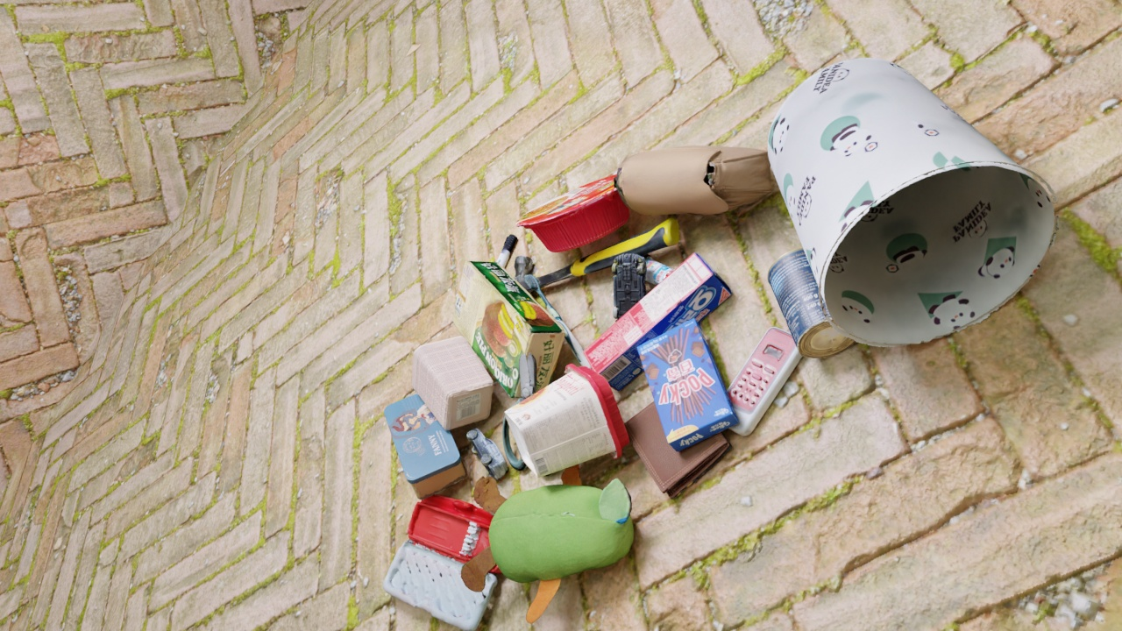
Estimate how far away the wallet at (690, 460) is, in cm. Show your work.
Edge pixels: (647, 405), (702, 476)
Physical size across the line of sight ≈ 11.0 cm
Size in pixels = √((702 - 647)² + (476 - 405)²) = 90 px
Focal length ≈ 800 px
Distance from the camera = focal length · physical size / size in pixels = 800 · 11.0 / 90 = 97.8 cm
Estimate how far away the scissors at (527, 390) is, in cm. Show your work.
Edge pixels: (523, 355), (512, 468)
Physical size across the line of sight ≈ 15.8 cm
Size in pixels = √((523 - 512)² + (468 - 355)²) = 114 px
Distance from the camera = focal length · physical size / size in pixels = 800 · 15.8 / 114 = 110.9 cm
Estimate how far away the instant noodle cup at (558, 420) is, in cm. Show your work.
Edge pixels: (510, 435), (616, 402)
Physical size across the line of sight ≈ 14.0 cm
Size in pixels = √((616 - 510)² + (435 - 402)²) = 111 px
Distance from the camera = focal length · physical size / size in pixels = 800 · 14.0 / 111 = 100.9 cm
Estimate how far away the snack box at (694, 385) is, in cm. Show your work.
Edge pixels: (661, 334), (705, 440)
Physical size across the line of sight ≈ 14.1 cm
Size in pixels = √((705 - 661)² + (440 - 334)²) = 115 px
Distance from the camera = focal length · physical size / size in pixels = 800 · 14.1 / 115 = 98.1 cm
